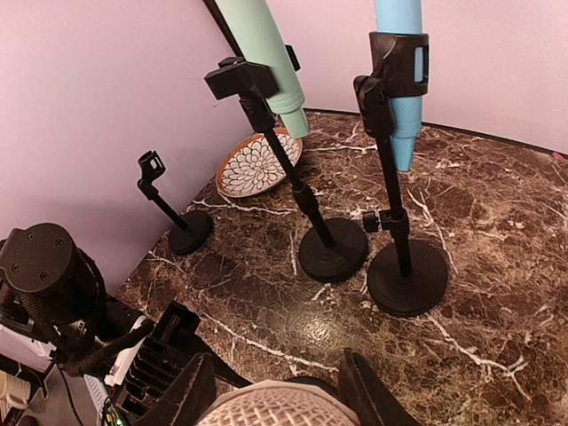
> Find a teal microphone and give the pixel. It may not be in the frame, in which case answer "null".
x=262, y=45
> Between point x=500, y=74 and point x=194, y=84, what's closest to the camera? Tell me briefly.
Point x=500, y=74 is closer to the camera.
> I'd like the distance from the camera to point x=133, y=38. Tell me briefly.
It's 54.5 cm away.
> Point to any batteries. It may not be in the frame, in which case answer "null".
null
